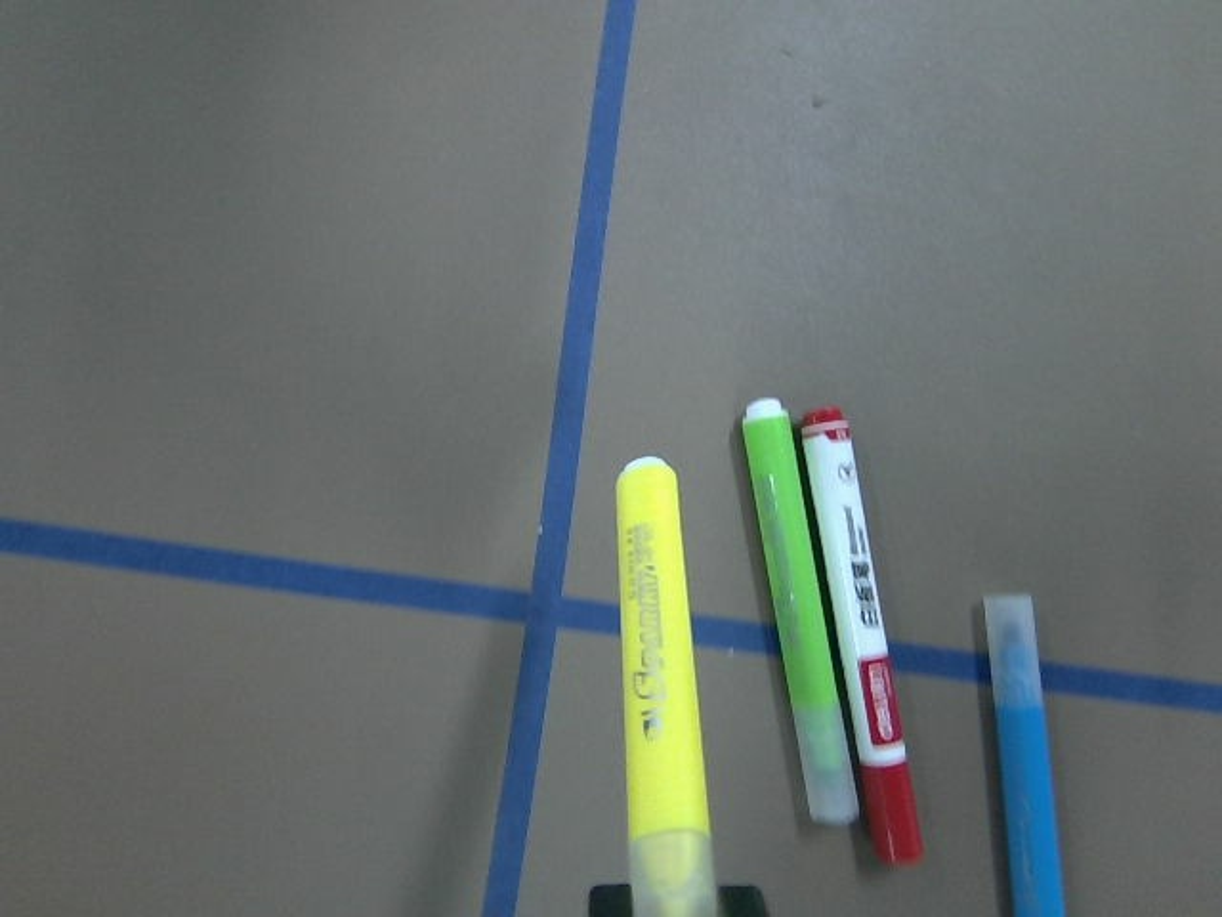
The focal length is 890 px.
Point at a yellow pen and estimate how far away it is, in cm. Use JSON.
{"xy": [669, 803], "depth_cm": 15.9}
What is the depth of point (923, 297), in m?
0.31
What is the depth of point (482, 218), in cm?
29.4
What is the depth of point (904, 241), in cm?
31.5
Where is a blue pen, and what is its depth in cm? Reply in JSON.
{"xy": [1037, 889], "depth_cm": 28.5}
